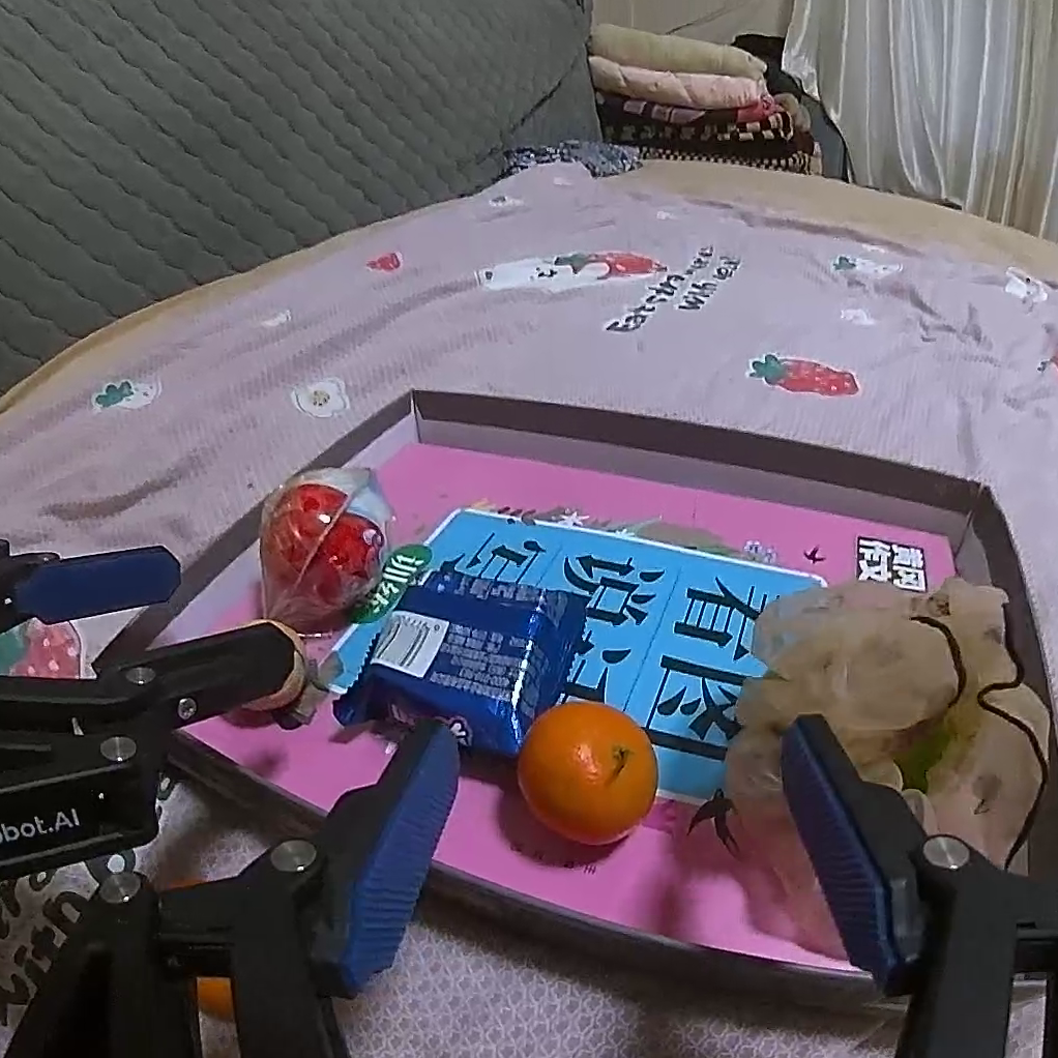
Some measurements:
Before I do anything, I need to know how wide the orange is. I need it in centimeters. 4 centimeters.
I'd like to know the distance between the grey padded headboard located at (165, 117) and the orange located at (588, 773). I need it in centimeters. 90 centimeters.
